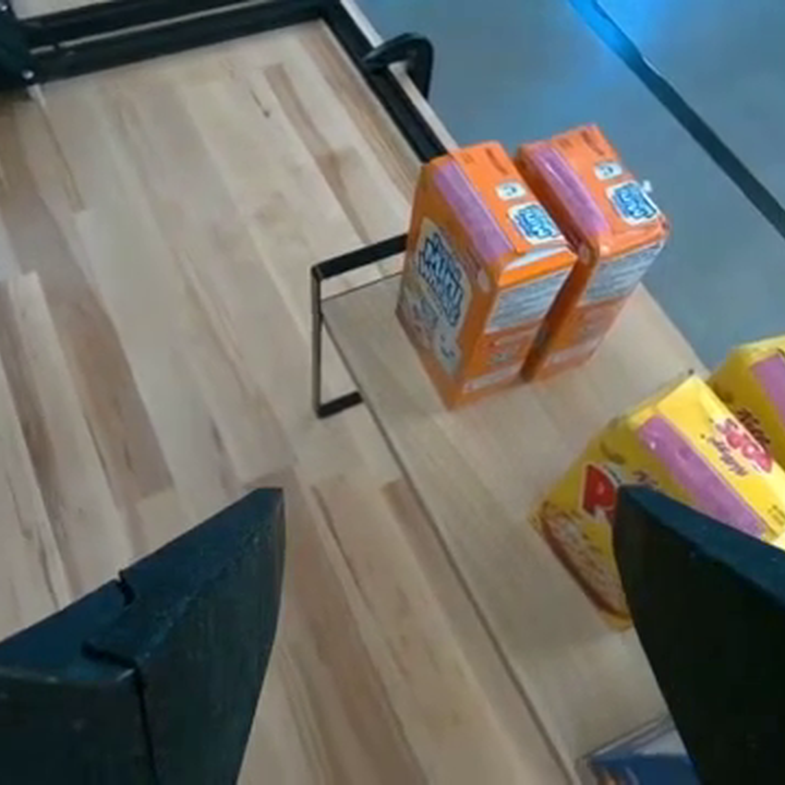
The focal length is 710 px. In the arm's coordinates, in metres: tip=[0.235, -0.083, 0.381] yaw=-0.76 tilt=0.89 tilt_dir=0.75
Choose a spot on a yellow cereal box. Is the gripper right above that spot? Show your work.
Yellow cereal box: at (781, 382)
Going straight down, the gripper lands at: (362, 730)
Gap right in the picture ≈ 0.152 m
Gap up in the picture ≈ 0.104 m
Picture right, in the arm's axes = (cos(yaw), sin(yaw)) = (cos(-0.76), sin(-0.76)) = (0.725, -0.689)
Picture up, in the arm's axes = (-sin(yaw), cos(yaw)) = (0.689, 0.725)
Move = gap right × picture right + gap up × picture up = 0.152 × (0.725, -0.689) + 0.104 × (0.689, 0.725) = (0.182, -0.029) m
New position = tip + move = (0.235, -0.083) + (0.182, -0.029) = (0.417, -0.112) m
Distance to move = √(0.182² + (-0.029)²) = 0.184 m
Lined up (within 0.02 m)? 0.184 ≥ 0.02, so no
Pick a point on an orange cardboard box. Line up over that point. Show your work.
Orange cardboard box: at (491, 258)
Going straight down, the gripper lands at: (362, 730)
Gap right in the picture ≈ 0.040 m
Gap up in the picture ≈ 0.158 m
Picture right, in the arm's axes = (cos(yaw), sin(yaw)) = (cos(-0.76), sin(-0.76)) = (0.725, -0.689)
Picture up, in the arm's axes = (-sin(yaw), cos(yaw)) = (0.689, 0.725)
Move = gap right × picture right + gap up × picture up = 0.040 × (0.725, -0.689) + 0.158 × (0.689, 0.725) = (0.138, 0.087) m
New position = tip + move = (0.235, -0.083) + (0.138, 0.087) = (0.373, 0.004) m
Distance to move = √(0.138² + 0.087²) = 0.163 m
Already lined up (within 0.02 m)? 0.163 ≥ 0.02, so no
